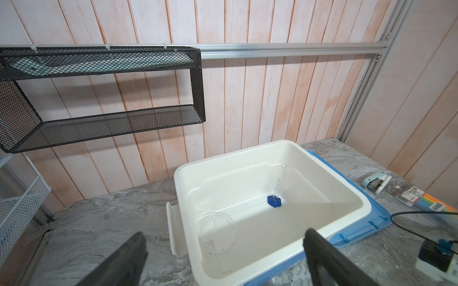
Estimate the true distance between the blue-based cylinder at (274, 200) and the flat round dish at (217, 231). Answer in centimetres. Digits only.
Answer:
19
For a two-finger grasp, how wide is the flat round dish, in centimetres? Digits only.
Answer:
9
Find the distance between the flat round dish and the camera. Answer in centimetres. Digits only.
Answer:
42
